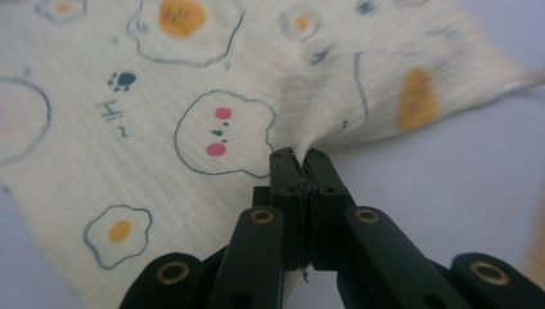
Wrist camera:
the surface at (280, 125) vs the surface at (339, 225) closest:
The surface at (339, 225)
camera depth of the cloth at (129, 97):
0.165m
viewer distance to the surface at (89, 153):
0.149m
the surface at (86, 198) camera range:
0.139m
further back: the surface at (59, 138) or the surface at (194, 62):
The surface at (194, 62)
